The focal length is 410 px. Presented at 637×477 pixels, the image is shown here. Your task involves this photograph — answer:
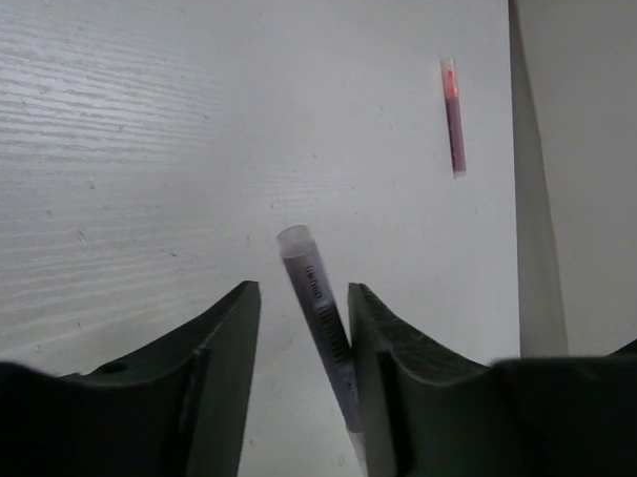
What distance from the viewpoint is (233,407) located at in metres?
0.104

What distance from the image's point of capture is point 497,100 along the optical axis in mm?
554

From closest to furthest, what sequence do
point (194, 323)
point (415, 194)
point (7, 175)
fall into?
point (194, 323)
point (7, 175)
point (415, 194)

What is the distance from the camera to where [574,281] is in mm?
661

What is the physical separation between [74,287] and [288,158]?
0.437 feet

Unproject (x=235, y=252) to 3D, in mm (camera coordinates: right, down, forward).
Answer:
(-43, 7, 213)

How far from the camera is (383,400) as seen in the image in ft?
0.232

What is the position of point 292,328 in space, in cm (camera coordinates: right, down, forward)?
(-1.5, 5.4, 24.6)

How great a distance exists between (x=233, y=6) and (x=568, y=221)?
2.073 ft

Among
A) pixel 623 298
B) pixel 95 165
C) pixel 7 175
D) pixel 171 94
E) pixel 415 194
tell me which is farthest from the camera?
pixel 623 298

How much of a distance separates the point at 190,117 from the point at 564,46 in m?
0.649

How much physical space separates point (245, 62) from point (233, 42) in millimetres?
11

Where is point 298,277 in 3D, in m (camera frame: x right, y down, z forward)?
(-0.006, 0.012, 0.125)

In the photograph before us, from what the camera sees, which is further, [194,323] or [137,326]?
[137,326]

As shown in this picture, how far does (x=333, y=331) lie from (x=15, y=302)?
0.361 ft

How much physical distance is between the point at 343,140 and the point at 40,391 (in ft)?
0.861

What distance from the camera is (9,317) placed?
139 mm

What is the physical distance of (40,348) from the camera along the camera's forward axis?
0.146 meters

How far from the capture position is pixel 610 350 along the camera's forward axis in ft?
2.133

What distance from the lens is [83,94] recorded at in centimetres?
15.7

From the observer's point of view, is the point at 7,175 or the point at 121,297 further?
the point at 121,297

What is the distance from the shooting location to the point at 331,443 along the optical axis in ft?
0.899

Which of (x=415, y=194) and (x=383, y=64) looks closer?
(x=383, y=64)
